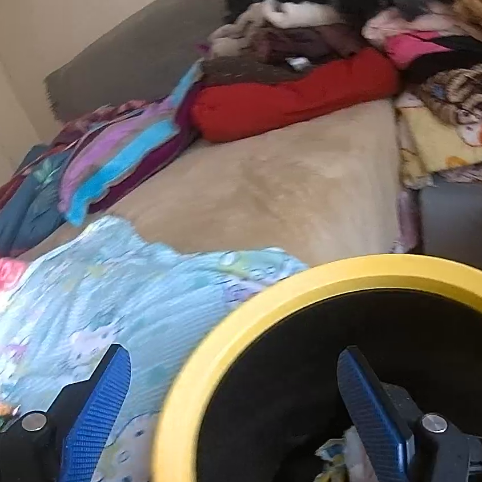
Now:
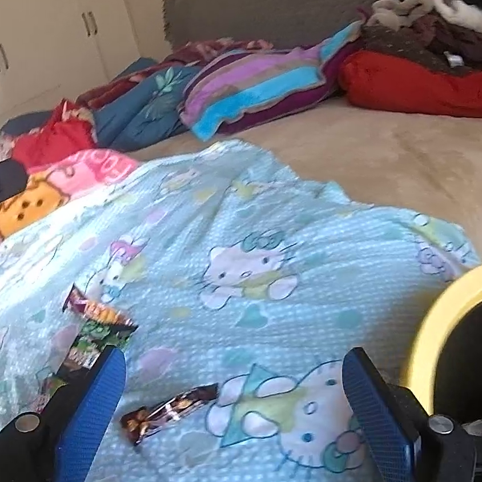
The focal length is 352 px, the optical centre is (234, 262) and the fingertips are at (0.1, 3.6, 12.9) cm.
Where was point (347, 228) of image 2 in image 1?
[161, 289]
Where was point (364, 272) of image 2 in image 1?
[173, 326]
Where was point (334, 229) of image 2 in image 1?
[151, 294]
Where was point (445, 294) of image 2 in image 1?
[206, 339]
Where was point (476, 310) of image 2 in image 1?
[259, 342]
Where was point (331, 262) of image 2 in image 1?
[148, 325]
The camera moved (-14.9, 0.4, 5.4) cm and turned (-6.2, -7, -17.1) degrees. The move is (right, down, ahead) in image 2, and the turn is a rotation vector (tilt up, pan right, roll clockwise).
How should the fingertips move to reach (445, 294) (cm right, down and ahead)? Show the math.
Same point in image 1: (206, 339)
Lens distortion: too large to triangulate
Depth by eye ≈ 21.3 cm
Right of the camera ≈ 14.8 cm
Down from the camera ≈ 2.2 cm
From the fingertips = (right, down, depth) - fingertips = (14.8, 2.2, 21.3) - (0.1, 3.6, 12.9) = (14.7, -1.4, 8.4) cm
Between the fingers? no
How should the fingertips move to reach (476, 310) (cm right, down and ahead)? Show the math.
Same point in image 1: (259, 342)
Lens distortion: too large to triangulate
Depth by eye ≈ 22.0 cm
Right of the camera ≈ 18.5 cm
Down from the camera ≈ 3.7 cm
From the fingertips = (right, down, depth) - fingertips = (18.5, 3.7, 22.0) - (0.1, 3.6, 12.9) = (18.4, 0.1, 9.1) cm
Between the fingers? no
